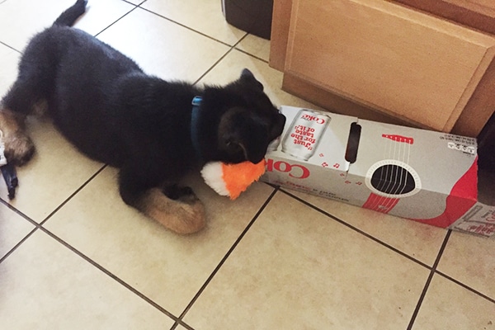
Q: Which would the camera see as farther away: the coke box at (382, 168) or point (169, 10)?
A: Point (169, 10).
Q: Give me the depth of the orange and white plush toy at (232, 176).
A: 104.9 cm.
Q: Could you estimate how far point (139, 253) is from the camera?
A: 106.2 cm.
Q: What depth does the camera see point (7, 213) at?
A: 110.1 cm.
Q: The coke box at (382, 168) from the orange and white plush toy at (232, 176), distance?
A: 23.6 cm.
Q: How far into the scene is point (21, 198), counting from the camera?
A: 111.8 cm.
